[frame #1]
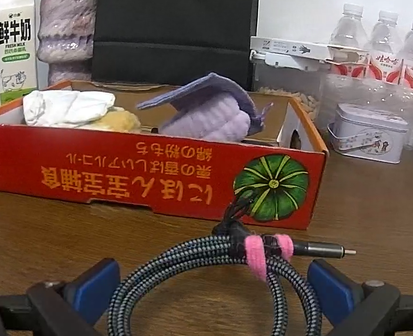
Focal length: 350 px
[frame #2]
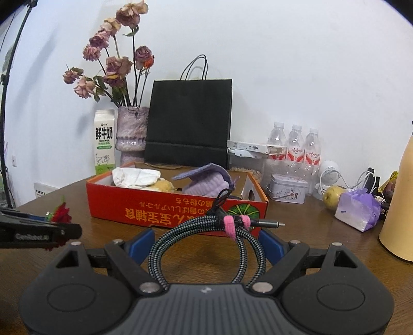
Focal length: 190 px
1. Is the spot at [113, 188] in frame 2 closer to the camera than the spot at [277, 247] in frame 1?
no
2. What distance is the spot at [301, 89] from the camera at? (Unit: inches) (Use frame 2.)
21.4 inches
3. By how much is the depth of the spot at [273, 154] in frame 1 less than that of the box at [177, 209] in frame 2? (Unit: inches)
1.9 inches
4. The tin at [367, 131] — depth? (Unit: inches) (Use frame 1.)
17.9 inches
